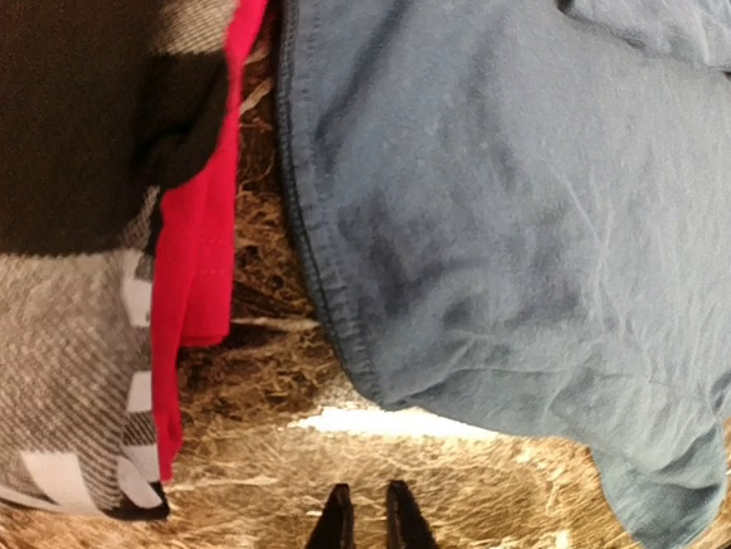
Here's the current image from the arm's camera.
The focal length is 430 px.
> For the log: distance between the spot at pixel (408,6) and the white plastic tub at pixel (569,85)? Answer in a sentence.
I don't see the white plastic tub anywhere in the frame.
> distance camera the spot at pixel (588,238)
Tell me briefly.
About 14.4 cm from the camera.
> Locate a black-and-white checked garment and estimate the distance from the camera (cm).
(44,345), 3.5 cm
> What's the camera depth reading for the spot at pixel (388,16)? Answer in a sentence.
The camera is 11.7 cm from the spot at pixel (388,16).
